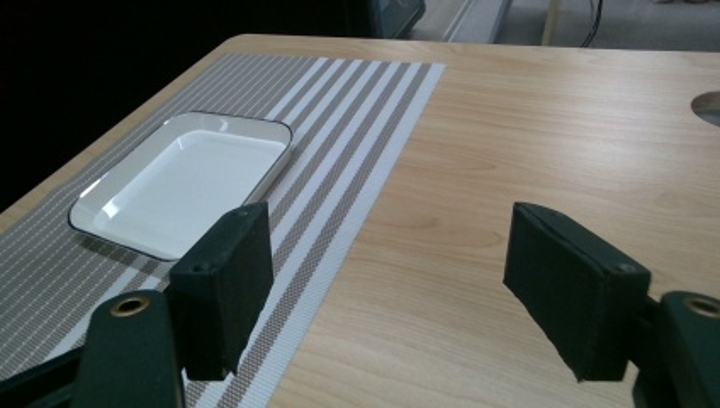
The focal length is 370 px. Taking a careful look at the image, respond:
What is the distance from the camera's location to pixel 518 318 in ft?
0.641

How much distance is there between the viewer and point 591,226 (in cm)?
22.4

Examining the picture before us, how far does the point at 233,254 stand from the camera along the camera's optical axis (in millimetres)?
73

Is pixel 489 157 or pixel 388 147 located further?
pixel 388 147

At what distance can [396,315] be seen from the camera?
20.8 centimetres

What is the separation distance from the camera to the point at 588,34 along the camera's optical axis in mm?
1489

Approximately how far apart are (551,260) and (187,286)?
74 millimetres

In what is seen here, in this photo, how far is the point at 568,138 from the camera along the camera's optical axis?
0.278 m

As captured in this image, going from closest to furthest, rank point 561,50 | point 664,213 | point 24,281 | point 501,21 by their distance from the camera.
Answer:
point 664,213, point 24,281, point 561,50, point 501,21

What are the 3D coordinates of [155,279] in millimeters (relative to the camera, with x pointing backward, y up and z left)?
(-252, -52, 140)

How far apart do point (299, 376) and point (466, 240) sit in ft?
0.414

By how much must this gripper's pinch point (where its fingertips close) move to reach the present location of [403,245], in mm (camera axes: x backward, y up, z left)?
(-126, -21, -19)

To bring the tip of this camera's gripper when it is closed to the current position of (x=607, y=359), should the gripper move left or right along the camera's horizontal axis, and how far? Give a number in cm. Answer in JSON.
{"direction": "right", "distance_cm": 3.8}

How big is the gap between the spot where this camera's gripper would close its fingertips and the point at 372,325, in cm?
11.2

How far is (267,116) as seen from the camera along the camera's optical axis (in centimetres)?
36.5

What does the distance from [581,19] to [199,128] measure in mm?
1796

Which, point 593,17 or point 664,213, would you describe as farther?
point 593,17

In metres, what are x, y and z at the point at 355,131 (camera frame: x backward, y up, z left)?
(-0.325, 0.063, 0.003)

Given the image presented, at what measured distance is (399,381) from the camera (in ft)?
0.605

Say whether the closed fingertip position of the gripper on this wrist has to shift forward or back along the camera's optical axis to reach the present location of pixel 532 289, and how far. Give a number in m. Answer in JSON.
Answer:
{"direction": "back", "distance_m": 0.025}

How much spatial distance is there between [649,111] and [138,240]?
0.405 meters

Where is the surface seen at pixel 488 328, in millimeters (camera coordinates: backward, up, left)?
(-195, -66, -68)

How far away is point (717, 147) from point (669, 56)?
12.2cm

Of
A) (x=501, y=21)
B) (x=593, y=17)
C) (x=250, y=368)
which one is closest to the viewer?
(x=250, y=368)

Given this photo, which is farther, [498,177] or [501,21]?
[501,21]

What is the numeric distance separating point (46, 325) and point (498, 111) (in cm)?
36.8

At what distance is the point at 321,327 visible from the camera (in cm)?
21.1
